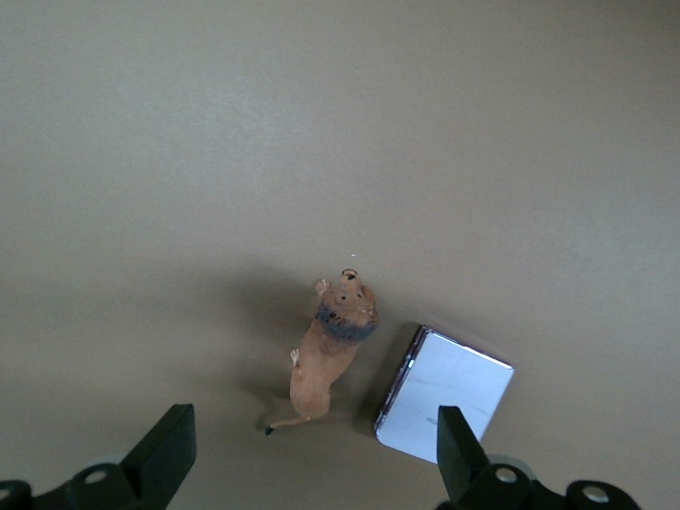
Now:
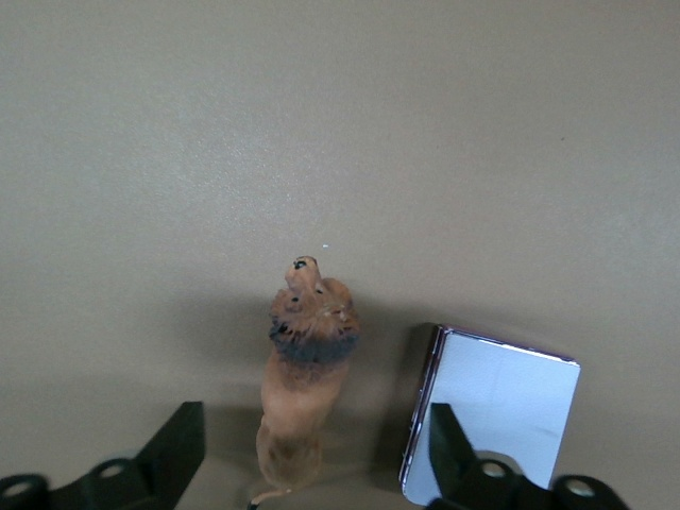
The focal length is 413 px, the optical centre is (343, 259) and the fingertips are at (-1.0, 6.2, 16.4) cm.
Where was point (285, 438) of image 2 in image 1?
[314, 384]
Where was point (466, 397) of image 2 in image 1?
[432, 378]
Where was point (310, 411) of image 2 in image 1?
[334, 369]
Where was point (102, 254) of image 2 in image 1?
[190, 232]
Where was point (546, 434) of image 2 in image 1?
[481, 412]
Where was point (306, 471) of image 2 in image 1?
[322, 408]
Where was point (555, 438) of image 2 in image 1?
[486, 416]
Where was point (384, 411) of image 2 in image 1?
[371, 378]
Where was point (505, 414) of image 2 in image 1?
[456, 394]
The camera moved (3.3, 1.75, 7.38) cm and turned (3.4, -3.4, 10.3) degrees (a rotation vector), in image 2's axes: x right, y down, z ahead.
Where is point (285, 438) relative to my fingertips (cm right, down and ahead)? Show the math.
Same point in image 1: (314, 384)
Lens distortion: small
With the camera's turn undone = (314, 384) rotated by (-3.4, 3.4, -10.3) degrees = (364, 412)
Disparity in x = 364 - 285 = 79 px
Pixels from centre = 364 - 343 = 21 px
Depth = (focal length · move right - pixels from centre · move ahead) / disparity = (413 · 3.3 - 21 · 7.38) / 79 = (1362.9 - 154.98) / 79 = 1207.92 / 79 = 15.3 cm
Right of the camera = (x - centre x) · depth / focal length = (285 - 343) · 15.3 / 413 = -2.1 cm
Down from the camera = (y - centre y) · depth / focal length = (438 - 259) · 15.3 / 413 = 6.6 cm
Offset = (right, down, depth) - fingertips = (-2.1, 6.6, 15.3) - (-1.0, 6.2, 16.4) = (-1.1, 0.4, -1.1) cm
Would the fingertips close on that exact spot? yes
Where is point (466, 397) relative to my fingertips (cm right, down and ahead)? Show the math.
Same point in image 1: (432, 378)
Lens distortion: small
With the camera's turn undone = (432, 378) rotated by (-3.4, 3.4, -10.3) degrees = (483, 386)
Disparity in x = 483 - 466 = 17 px
Pixels from centre = 483 - 343 = 140 px
Depth = (focal length · move right - pixels from centre · move ahead) / disparity = (413 · 3.3 - 140 · 7.38) / 17 = (1362.9 - 1033.2) / 17 = 329.7 / 17 = 19.4 cm
Right of the camera = (x - centre x) · depth / focal length = (466 - 343) · 19.4 / 413 = 5.8 cm
Down from the camera = (y - centre y) · depth / focal length = (397 - 259) · 19.4 / 413 = 6.5 cm
Offset = (right, down, depth) - fingertips = (5.8, 6.5, 19.4) - (-1.0, 6.2, 16.4) = (6.8, 0.3, 3.0) cm
Would the fingertips close on that exact spot? no
